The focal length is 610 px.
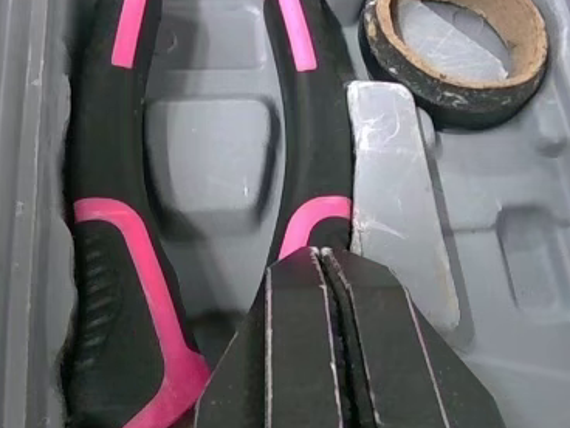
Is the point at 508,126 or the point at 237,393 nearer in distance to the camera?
the point at 237,393

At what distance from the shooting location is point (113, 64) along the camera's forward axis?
0.112m

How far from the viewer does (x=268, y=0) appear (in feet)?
0.430

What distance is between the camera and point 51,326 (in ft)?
0.292

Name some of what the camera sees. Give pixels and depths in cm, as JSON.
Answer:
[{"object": "tape roll", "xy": [456, 36], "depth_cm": 14.0}]

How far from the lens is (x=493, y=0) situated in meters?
0.140

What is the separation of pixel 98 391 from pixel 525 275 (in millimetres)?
84

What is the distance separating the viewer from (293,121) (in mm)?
118

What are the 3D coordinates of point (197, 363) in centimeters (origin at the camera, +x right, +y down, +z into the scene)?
(-1.4, 2.3, 9.2)

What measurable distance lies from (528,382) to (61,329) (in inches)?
3.25

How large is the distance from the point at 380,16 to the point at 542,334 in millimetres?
73

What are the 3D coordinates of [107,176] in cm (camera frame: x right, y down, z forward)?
(-3.0, -0.6, 10.3)

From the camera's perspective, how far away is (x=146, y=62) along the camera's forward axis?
0.388 ft

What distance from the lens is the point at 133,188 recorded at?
10.3 centimetres

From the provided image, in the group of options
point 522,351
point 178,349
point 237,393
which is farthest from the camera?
point 522,351

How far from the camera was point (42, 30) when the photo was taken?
10.7 cm

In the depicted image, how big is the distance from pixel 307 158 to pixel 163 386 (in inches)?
1.91

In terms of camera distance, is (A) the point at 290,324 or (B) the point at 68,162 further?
(B) the point at 68,162
